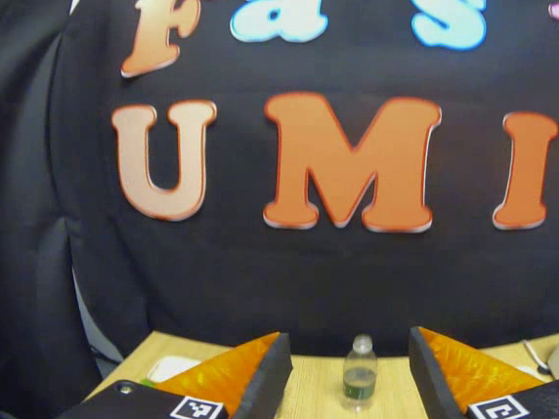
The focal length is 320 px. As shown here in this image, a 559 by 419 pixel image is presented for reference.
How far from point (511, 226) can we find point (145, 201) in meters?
0.764

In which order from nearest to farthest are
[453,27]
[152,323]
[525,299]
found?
[453,27], [525,299], [152,323]

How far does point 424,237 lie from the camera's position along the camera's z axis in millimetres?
524

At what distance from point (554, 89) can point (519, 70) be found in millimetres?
86

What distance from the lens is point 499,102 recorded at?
0.405m

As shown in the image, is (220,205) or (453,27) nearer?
(453,27)

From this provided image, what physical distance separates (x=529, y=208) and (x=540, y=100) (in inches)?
9.34

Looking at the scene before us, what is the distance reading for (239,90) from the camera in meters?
0.521

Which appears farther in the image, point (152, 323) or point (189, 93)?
point (152, 323)

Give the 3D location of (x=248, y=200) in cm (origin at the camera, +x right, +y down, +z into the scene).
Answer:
(-5.9, -1.8, 58.8)

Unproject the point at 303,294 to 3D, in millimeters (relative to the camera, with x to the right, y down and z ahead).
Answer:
(46, 209, 654)

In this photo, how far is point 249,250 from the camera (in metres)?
0.629

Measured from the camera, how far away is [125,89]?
1.934ft

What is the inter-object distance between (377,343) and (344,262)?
0.293 m

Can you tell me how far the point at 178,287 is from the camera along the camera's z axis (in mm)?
743

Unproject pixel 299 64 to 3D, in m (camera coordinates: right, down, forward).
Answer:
(0.024, -0.277, 0.479)

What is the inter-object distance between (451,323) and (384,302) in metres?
0.193

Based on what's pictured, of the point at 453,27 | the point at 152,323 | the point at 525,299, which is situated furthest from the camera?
the point at 152,323

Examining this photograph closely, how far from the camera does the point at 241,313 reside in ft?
2.380

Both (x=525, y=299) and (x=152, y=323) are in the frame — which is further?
(x=152, y=323)

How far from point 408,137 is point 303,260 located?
33.0 cm

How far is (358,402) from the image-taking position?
1.497 feet

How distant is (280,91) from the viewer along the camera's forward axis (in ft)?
1.657
